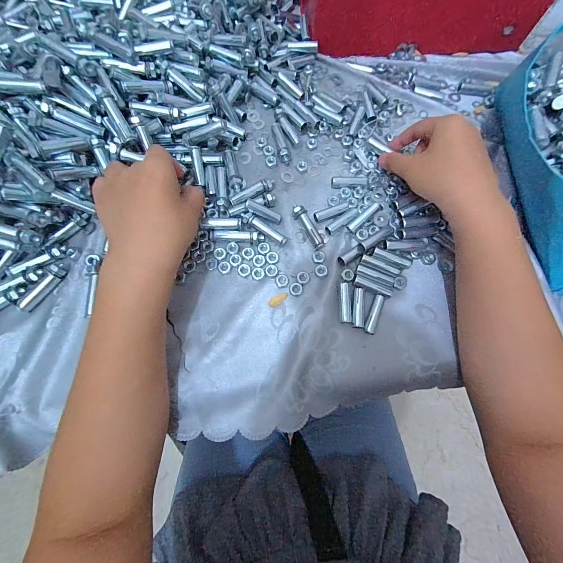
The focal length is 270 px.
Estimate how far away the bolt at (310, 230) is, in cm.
29.3
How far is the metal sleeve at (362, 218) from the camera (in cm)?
29.7
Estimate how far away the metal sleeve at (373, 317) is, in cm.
27.0
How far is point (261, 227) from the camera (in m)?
0.282
